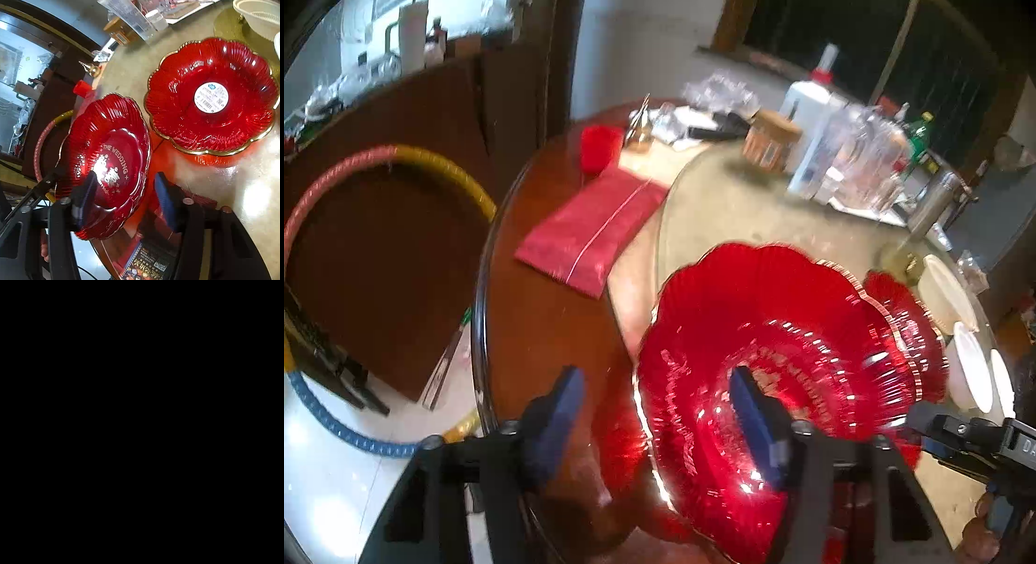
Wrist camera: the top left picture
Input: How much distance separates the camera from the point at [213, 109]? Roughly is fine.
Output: 14 cm
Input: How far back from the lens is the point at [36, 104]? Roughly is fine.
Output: 85 cm
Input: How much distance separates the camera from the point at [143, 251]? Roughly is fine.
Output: 13 cm
